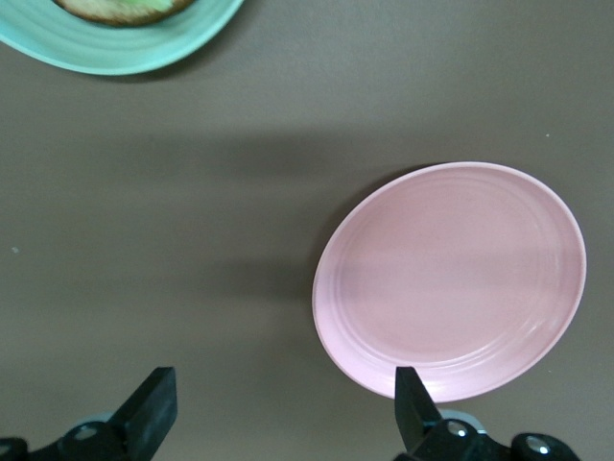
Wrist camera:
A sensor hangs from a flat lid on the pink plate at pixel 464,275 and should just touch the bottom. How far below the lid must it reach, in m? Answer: 0.022
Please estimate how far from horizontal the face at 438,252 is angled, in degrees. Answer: 0
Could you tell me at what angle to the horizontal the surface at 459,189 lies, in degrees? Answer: 23
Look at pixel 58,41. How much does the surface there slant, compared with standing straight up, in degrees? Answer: 63
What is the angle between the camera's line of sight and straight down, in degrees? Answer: 20
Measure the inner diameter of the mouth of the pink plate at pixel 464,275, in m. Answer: 0.191
